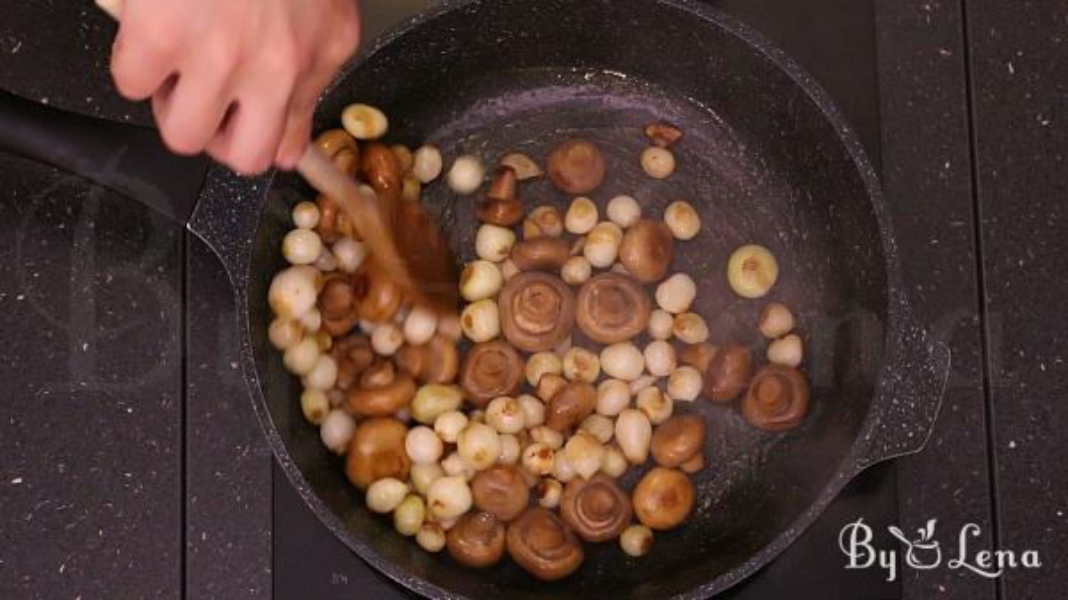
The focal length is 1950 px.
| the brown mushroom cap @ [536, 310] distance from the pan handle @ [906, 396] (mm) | 174 |
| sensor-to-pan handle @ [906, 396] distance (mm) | 832 |
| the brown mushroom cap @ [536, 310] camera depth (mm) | 897 |
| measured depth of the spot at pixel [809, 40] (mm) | 906 |
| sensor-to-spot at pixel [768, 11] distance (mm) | 911 |
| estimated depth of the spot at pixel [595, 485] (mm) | 882 |
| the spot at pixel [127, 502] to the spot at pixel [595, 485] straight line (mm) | 216 |
